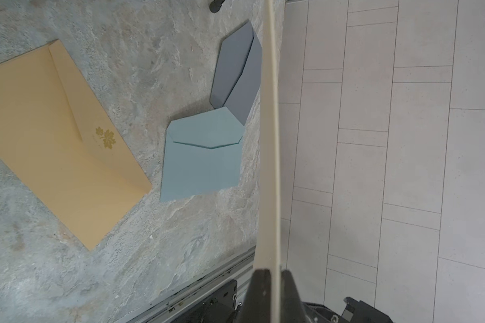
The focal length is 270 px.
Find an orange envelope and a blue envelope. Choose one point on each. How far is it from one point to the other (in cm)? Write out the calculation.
Orange envelope: at (27, 103), depth ≈ 27.9 cm
Blue envelope: at (204, 139), depth ≈ 50.8 cm
Offset across the image ≈ 13.1 cm
Depth offset = 50.8 - 27.9 = 22.9 cm
Distance = sqrt(offset across the image^2 + depth offset^2) = sqrt(13.1^2 + 22.9^2) = 26.4 cm
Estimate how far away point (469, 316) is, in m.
0.614
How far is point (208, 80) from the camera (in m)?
0.515
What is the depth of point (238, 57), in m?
0.593
